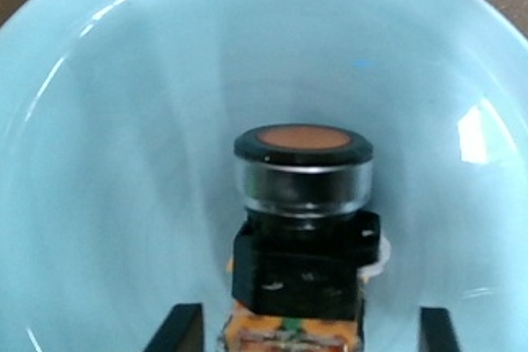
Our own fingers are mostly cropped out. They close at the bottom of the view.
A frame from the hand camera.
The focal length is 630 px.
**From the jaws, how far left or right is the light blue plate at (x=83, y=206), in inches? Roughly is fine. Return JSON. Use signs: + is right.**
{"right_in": -3}

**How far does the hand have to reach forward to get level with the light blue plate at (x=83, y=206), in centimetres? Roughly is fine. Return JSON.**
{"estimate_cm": 2}

